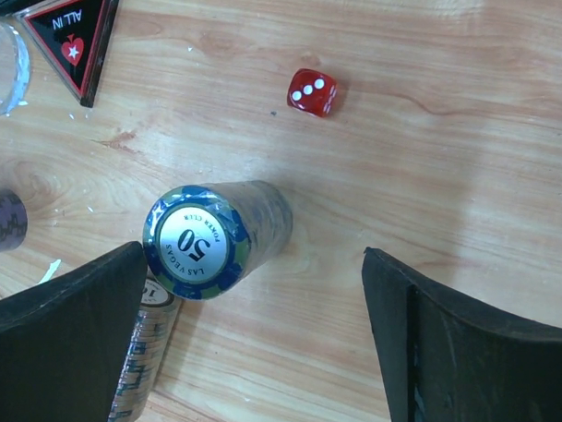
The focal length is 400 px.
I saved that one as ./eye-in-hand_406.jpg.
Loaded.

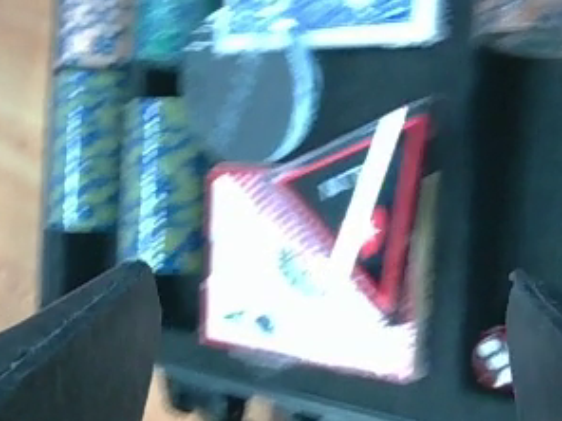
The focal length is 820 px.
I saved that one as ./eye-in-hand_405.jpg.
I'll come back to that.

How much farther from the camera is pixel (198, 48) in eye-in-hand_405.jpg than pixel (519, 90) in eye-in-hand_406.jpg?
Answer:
14.4 cm
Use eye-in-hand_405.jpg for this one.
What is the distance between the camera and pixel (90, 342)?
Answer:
Roughly 11.8 cm
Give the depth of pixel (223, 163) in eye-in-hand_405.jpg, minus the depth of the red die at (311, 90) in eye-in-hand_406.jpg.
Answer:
14.5 cm
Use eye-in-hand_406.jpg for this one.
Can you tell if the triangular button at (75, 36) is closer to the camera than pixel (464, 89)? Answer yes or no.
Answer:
No
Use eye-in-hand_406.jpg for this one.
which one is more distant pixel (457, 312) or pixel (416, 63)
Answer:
Pixel (416, 63)
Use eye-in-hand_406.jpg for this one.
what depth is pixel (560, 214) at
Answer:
Roughly 16.4 cm
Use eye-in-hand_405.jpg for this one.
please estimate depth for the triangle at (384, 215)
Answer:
Roughly 24.7 cm
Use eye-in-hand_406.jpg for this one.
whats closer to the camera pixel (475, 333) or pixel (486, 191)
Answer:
Pixel (475, 333)
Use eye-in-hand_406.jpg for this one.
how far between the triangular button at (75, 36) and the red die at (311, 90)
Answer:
Roughly 13.8 cm
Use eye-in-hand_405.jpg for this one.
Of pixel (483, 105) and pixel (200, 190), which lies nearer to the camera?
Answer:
Pixel (483, 105)
